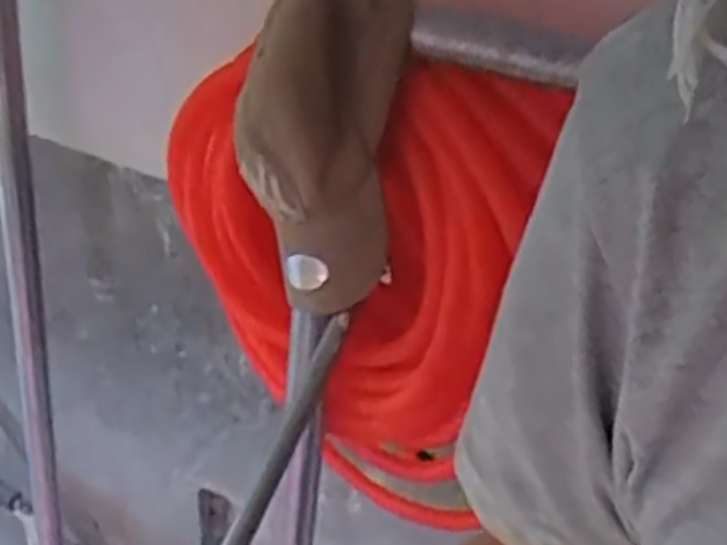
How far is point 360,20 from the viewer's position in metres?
0.683

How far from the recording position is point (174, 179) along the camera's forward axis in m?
0.943

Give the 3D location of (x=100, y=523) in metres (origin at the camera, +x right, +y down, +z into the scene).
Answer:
(-0.628, 0.599, 2.142)

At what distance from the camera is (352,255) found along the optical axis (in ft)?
2.472

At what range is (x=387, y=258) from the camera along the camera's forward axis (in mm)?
760

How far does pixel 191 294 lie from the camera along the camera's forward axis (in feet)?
5.429

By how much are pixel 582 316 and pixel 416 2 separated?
50.2 centimetres

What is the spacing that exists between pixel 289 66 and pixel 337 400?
0.333 metres

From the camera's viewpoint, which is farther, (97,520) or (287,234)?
(97,520)

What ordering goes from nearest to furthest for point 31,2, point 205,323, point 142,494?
point 31,2 → point 205,323 → point 142,494

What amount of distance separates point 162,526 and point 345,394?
4.806 ft

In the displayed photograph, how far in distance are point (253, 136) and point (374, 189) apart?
0.361ft

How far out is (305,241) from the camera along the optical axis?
2.432 feet

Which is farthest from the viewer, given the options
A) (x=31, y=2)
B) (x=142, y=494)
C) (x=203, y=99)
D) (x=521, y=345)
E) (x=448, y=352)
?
(x=142, y=494)

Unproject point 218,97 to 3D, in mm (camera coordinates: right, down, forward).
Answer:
(-151, -182, 927)

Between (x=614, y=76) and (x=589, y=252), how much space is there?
4.9 cm

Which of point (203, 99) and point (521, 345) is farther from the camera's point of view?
point (203, 99)

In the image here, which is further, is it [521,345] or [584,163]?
[521,345]

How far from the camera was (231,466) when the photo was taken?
78.06 inches

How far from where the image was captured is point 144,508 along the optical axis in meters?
2.146

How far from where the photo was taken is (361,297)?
76.6cm

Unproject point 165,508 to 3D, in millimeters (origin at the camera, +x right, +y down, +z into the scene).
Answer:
(-477, 567, 2156)

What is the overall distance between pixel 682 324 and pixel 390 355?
0.610 metres
